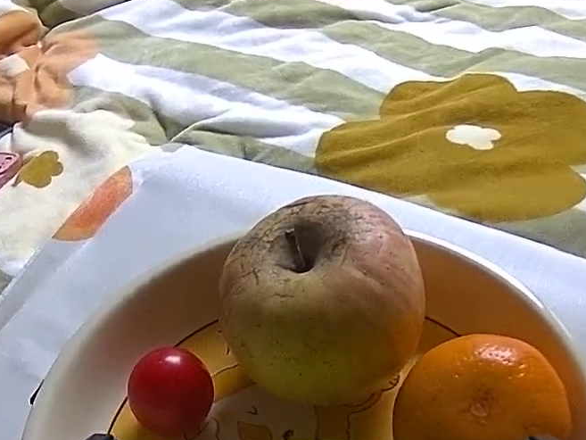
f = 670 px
Suppose the right arm holds the wrinkled apple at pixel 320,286 and the left arm holds the small red tomato at pixel 172,386, each across its width. Which arm has its fingers farther apart, right arm or left arm? Answer: right arm
Measuring how far the small red tomato at pixel 172,386 is from the wrinkled apple, with the tape's end hooked on the wrinkled apple, which way does the tape run across the photo: right or left? Answer: left
Should a gripper that must stay clear of the wrinkled apple avoid moving left from the small red tomato at pixel 172,386, as seen by the camera? Answer: no
